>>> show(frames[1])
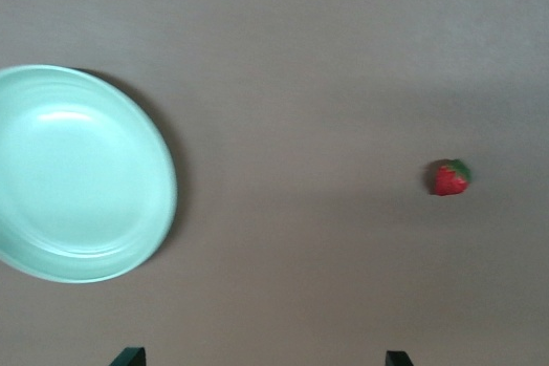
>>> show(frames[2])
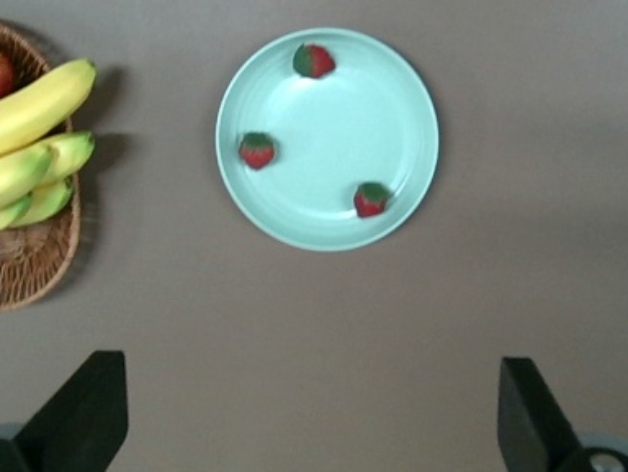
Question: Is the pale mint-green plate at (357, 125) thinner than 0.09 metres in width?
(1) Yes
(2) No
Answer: 2

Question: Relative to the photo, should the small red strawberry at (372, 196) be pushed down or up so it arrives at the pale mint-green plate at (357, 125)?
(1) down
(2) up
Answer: 2

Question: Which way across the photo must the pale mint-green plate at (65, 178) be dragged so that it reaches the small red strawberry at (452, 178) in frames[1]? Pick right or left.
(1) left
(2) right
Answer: 2

